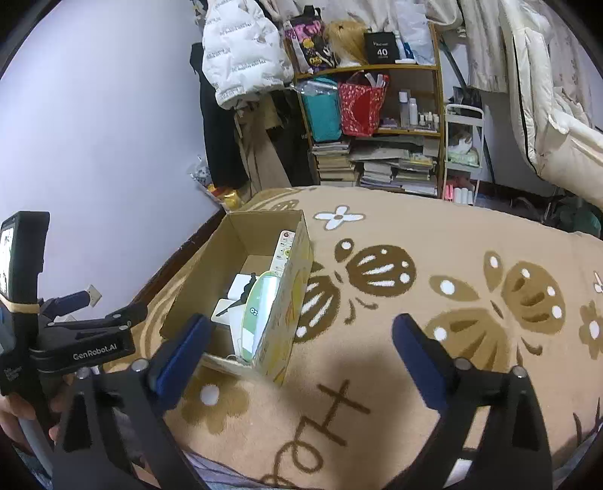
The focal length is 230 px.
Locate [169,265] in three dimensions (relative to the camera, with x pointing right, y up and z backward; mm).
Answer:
(-756, -89, -1169)

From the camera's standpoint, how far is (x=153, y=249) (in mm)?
1083

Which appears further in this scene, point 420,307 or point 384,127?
point 384,127

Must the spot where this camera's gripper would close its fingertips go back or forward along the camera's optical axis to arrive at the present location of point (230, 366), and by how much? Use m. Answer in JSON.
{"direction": "forward", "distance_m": 0.089}

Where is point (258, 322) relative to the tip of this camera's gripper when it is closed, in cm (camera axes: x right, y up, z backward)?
(-5.4, -5.3, -14.3)

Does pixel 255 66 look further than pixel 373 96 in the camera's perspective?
No

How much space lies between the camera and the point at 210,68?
0.66m

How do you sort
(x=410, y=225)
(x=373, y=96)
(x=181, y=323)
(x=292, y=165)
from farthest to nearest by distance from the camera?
(x=292, y=165), (x=373, y=96), (x=410, y=225), (x=181, y=323)

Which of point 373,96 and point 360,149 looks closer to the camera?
point 373,96

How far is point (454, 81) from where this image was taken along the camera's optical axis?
2.541ft

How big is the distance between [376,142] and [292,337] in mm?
1106

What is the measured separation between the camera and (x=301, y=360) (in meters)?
0.29

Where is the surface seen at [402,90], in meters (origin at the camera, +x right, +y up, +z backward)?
(0.490, 0.772, -0.852)

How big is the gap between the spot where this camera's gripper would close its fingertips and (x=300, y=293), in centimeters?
21.9

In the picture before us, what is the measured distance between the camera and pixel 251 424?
0.23m

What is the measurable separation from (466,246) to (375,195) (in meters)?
0.27

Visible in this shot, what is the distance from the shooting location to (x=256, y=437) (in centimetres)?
21.8

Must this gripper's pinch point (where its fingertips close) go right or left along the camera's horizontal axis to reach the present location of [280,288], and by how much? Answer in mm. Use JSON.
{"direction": "left", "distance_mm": 25}

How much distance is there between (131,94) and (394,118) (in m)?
1.36

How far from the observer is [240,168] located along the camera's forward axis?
1.14 m

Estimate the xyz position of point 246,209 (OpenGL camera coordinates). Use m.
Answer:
(-0.163, 0.118, -0.663)

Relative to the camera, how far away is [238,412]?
0.25 m

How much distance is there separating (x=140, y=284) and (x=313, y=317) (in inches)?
44.57

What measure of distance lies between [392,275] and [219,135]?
1035 millimetres

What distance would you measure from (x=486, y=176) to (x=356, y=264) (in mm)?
1278

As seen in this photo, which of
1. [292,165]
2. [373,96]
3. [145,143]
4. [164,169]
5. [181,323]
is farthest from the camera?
[292,165]

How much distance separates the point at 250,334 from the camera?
0.923ft
